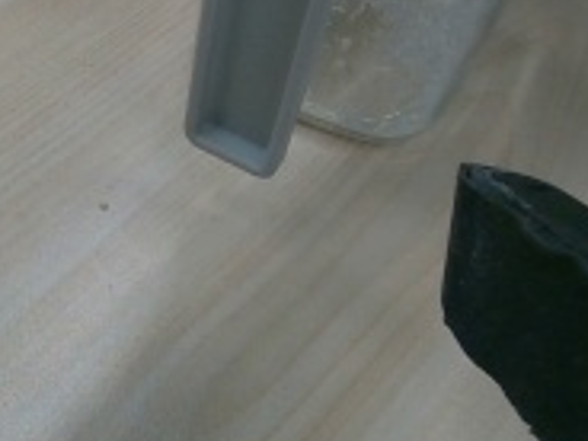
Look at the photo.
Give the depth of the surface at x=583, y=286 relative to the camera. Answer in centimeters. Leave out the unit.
7.9
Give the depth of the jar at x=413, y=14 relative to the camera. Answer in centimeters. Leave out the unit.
15.4
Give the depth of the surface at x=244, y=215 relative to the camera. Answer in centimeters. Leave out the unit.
16.9
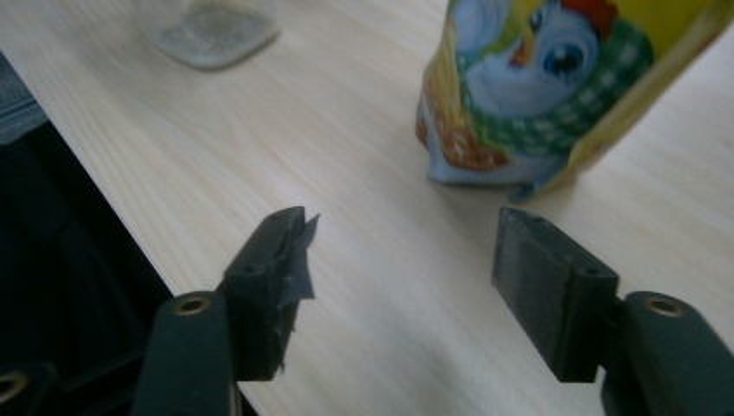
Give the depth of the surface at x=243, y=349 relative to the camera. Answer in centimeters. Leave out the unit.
6.8
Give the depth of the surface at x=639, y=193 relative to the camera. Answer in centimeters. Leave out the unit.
18.1
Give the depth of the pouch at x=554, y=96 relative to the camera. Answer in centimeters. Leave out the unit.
11.7
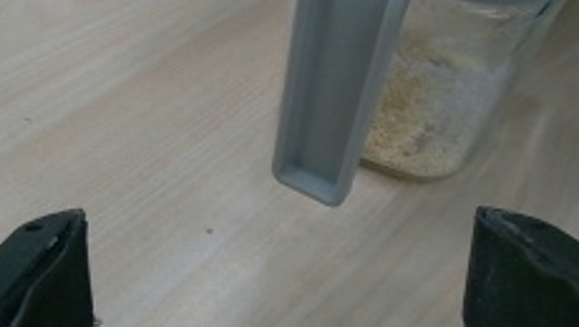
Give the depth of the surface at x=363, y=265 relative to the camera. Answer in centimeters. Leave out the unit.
16.5
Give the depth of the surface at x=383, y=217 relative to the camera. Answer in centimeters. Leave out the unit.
17.8
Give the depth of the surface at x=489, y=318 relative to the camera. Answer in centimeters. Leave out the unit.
9.1
